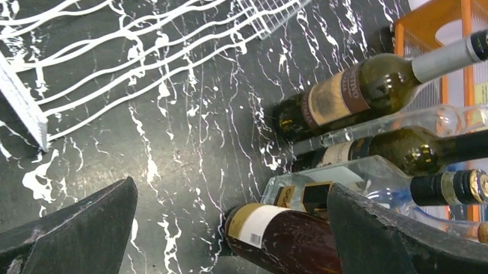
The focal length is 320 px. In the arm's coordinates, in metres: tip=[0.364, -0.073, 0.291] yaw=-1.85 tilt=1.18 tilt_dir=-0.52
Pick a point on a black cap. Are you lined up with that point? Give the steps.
Black cap: pixel (485, 40)
Spot straight below the gripper: (116, 208)
Error right in the picture ≈ 0.247 m
Error up in the picture ≈ 0.140 m
Picture right, in the arm's axes = (cos(yaw), sin(yaw)) = (cos(-1.85), sin(-1.85)) = (-0.276, -0.961)
Picture up, in the arm's axes = (-sin(yaw), cos(yaw)) = (0.961, -0.276)
Move = error right × picture right + error up × picture up = 0.247 × (-0.276, -0.961) + 0.140 × (0.961, -0.276) = (0.066, -0.276) m
Goal = tip + move = (0.364, -0.073) + (0.066, -0.276) = (0.430, -0.349) m
Distance to move = √(0.066² + (-0.276)²) = 0.284 m
Lined up (within 0.02 m)? 0.284 ≥ 0.02, so no
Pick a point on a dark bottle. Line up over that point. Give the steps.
Dark bottle: pixel (276, 236)
Spot straight below the gripper: (116, 208)
Error right in the picture ≈ 0.139 m
Error up in the picture ≈ -0.030 m
Picture right, in the arm's axes = (cos(yaw), sin(yaw)) = (cos(-1.85), sin(-1.85)) = (-0.276, -0.961)
Picture up, in the arm's axes = (-sin(yaw), cos(yaw)) = (0.961, -0.276)
Move = error right × picture right + error up × picture up = 0.139 × (-0.276, -0.961) + (-0.030) × (0.961, -0.276) = (-0.067, -0.125) m
Goal = tip + move = (0.364, -0.073) + (-0.067, -0.125) = (0.297, -0.198) m
Distance to move = √((-0.067)² + (-0.125)²) = 0.142 m
Lined up to begin with (within 0.02 m)? 0.142 ≥ 0.02, so no
